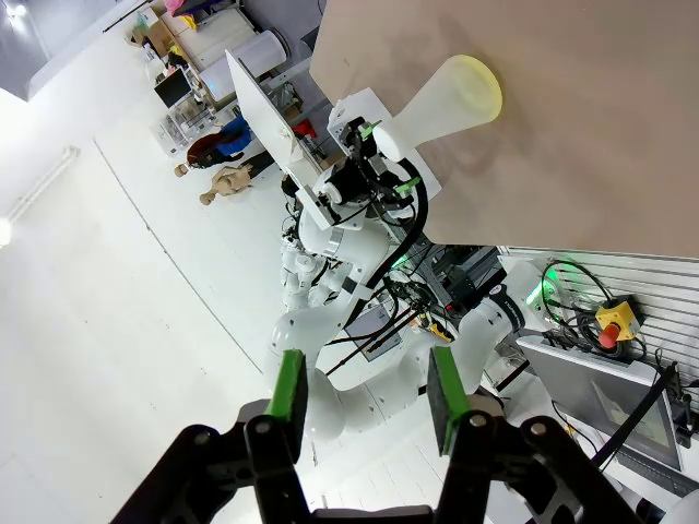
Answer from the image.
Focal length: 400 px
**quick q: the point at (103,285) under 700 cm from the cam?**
Yes.

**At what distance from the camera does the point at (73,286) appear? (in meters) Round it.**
Around 4.31 m.

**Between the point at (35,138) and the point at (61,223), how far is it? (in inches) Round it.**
Around 48 in.

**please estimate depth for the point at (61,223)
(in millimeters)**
Around 4210 mm.

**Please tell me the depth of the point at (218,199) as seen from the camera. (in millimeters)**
Around 4790 mm.

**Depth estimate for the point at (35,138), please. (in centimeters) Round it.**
Around 356 cm.

